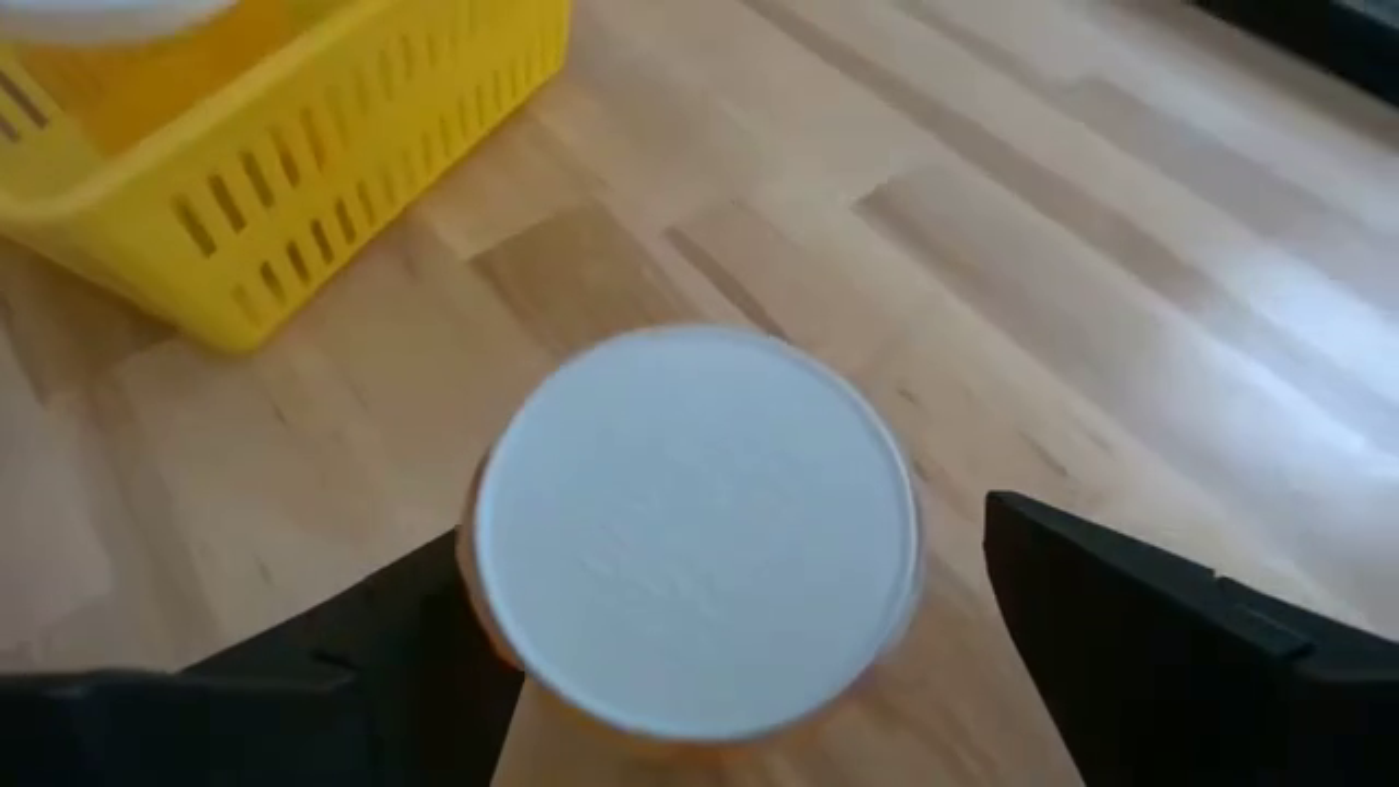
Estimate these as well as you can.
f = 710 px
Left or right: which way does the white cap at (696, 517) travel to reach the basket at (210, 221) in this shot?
left
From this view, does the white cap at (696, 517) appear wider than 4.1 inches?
No
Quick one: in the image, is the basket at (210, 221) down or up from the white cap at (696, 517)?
up
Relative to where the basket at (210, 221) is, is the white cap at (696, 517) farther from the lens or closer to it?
closer
